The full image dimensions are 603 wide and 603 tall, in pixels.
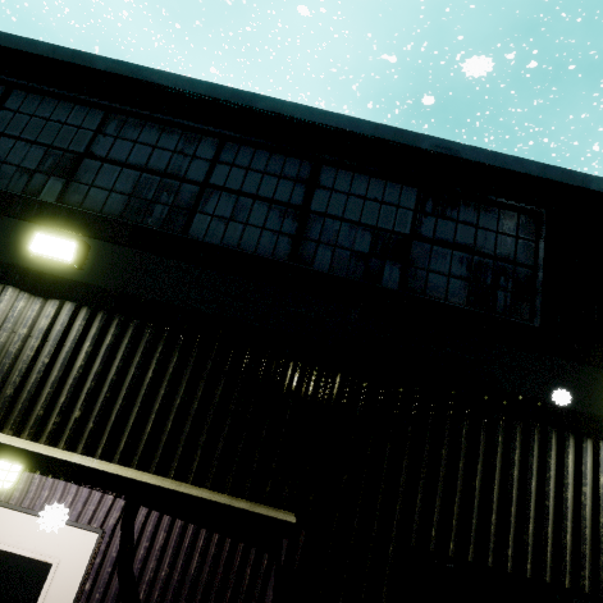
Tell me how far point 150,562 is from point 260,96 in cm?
577

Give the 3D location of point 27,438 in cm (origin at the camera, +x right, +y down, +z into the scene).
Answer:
(-238, 119, 362)

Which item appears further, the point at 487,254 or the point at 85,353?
the point at 487,254

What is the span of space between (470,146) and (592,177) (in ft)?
4.68

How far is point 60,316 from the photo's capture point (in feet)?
13.1

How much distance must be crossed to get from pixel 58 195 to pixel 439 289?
434cm

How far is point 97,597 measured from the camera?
4895 mm

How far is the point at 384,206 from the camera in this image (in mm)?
4746

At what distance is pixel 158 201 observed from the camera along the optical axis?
15.3 feet

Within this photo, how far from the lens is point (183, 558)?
506 cm

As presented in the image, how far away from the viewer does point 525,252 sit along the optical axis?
460 centimetres

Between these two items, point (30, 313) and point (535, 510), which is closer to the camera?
point (535, 510)

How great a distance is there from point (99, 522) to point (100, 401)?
245 cm

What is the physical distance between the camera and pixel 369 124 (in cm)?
478

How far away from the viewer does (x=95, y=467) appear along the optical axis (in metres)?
3.10

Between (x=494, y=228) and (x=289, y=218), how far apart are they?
237 centimetres

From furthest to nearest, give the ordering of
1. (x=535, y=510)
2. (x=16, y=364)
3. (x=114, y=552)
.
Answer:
(x=114, y=552), (x=16, y=364), (x=535, y=510)

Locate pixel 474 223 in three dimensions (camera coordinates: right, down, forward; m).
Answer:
(2.01, -0.91, 4.71)

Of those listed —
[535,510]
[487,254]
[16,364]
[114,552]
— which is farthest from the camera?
[114,552]

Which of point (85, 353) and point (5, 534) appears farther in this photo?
point (5, 534)

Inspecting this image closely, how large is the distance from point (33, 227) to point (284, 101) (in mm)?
3064

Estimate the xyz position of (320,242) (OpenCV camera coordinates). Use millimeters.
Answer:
(218, -661, 4553)

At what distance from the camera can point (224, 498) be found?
10.7ft
